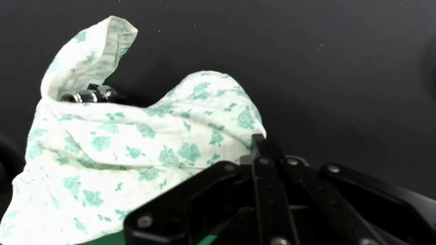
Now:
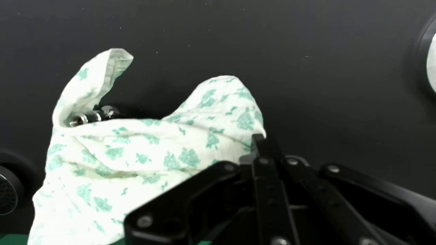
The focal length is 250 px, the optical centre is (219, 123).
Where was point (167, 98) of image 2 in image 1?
[166, 82]
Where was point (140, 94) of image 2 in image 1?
[138, 75]
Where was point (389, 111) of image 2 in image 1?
[400, 108]
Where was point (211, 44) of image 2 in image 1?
[218, 24]
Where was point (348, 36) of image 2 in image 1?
[367, 25]
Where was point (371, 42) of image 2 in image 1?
[390, 32]
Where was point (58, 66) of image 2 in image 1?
[47, 39]
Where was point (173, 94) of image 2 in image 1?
[174, 78]
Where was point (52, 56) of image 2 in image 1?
[40, 28]
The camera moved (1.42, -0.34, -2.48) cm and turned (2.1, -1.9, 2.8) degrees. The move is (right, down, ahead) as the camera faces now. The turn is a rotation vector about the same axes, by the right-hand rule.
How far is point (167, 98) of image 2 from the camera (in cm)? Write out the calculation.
Same point in image 1: (166, 82)
Lens distortion: small
Without the rotation = (166, 82) rotated by (-2.1, 1.9, -2.8) degrees = (173, 94)
Parallax in x = 173 − 167 = 6 px, too small to triangulate
Depth by eye ≈ 36.7 cm
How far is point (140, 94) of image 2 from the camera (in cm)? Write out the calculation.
Same point in image 1: (138, 75)
Lens distortion: small
Without the rotation = (138, 75) rotated by (-2.1, 1.9, -2.8) degrees = (146, 89)
Parallax in x = 146 − 140 = 6 px, too small to triangulate
Depth by eye ≈ 36.6 cm
